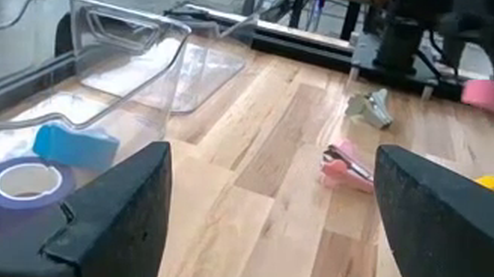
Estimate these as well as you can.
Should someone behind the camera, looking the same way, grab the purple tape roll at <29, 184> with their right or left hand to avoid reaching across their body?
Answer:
left
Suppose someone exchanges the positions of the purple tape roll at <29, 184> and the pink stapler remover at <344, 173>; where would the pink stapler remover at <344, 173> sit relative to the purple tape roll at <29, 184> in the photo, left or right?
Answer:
left
